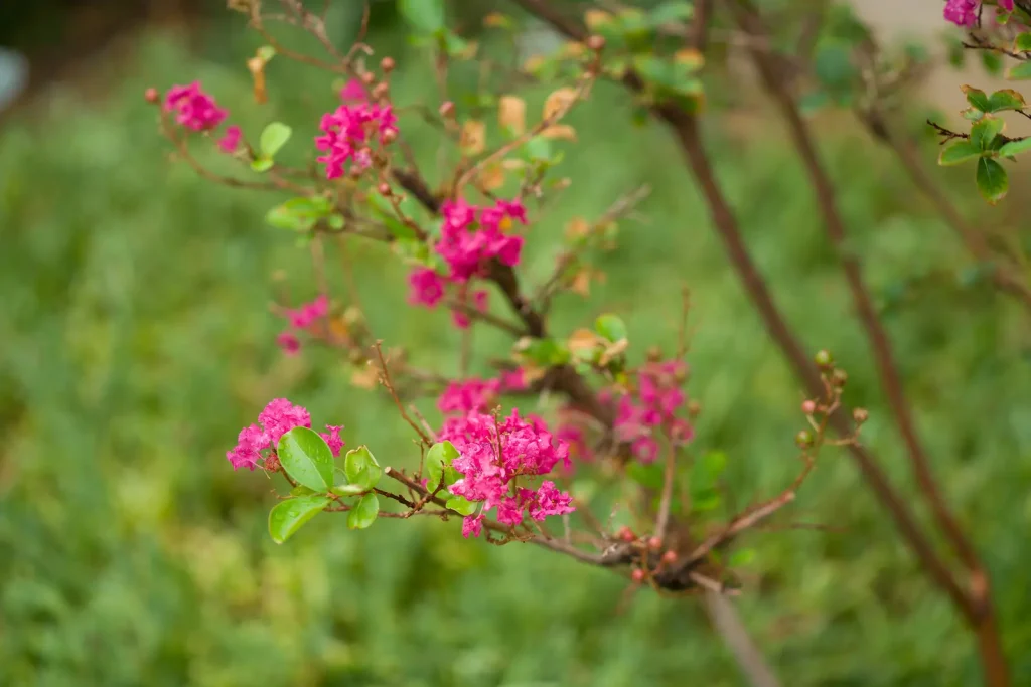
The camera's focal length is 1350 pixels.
Input: Does the pink flower cluster near 505,468 measure less than 40 millimetres from side to side?
[a] Yes
[b] No
Output: b
Input: Determine the physical width of the green leaf near 306,459.
[a] 53 millimetres
[b] 27 millimetres
[c] 104 millimetres
Output: b
Input: Tell me how long the green leaf near 306,459 is, end to end.
[a] 7 millimetres
[b] 38 millimetres
[c] 12 millimetres
[d] 21 millimetres
Output: b
Input: The pink flower cluster near 505,468 — depth?
[a] 744 millimetres
[b] 1587 millimetres
Output: a
